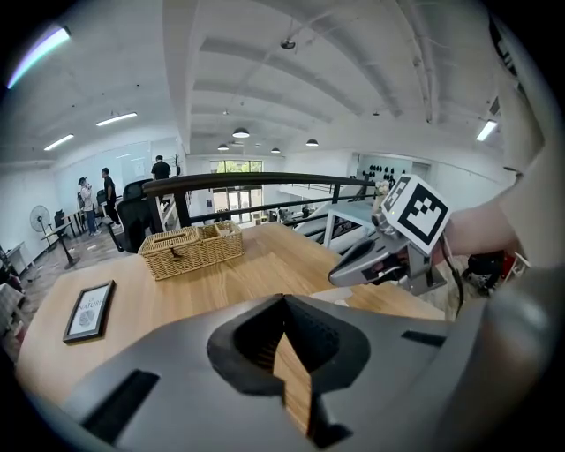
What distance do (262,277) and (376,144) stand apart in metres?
6.366

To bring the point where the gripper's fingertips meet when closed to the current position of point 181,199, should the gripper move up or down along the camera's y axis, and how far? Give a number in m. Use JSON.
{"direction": "up", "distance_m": 0.205}

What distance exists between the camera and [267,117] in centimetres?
465.6

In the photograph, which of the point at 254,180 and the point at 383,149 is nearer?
the point at 254,180

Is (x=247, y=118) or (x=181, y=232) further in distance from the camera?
(x=247, y=118)

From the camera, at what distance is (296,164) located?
23.161ft

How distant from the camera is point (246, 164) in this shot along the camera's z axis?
22.648 feet

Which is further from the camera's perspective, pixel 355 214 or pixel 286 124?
pixel 286 124

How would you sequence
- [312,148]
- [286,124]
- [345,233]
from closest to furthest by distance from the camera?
1. [345,233]
2. [286,124]
3. [312,148]

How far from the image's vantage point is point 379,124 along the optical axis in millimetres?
3702

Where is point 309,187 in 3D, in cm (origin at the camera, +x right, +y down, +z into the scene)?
(154.1, -219.2, 708.0)

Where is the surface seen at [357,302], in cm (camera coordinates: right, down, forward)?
(18.3, 18.2, 27.3)

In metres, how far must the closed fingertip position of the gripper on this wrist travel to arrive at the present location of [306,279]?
0.275

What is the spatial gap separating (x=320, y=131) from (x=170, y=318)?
749.2cm

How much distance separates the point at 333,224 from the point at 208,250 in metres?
1.178

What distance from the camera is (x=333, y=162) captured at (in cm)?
572.6

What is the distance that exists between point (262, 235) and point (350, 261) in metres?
0.454

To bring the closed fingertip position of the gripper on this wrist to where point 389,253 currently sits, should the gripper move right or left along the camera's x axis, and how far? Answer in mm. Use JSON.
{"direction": "right", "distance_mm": 125}

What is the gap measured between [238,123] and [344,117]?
4.684 metres

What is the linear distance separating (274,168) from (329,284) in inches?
312.94

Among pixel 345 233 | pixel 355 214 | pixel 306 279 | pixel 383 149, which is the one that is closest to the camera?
pixel 306 279

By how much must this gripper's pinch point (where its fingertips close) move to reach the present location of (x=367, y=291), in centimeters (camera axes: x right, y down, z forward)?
(22.2, 11.9, 19.0)

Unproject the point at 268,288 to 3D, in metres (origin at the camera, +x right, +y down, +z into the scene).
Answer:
(-0.032, 0.156, 0.325)

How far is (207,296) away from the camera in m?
0.282

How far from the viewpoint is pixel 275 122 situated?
16.060ft

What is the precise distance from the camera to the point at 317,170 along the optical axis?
6.365 metres

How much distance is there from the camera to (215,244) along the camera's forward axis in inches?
14.89
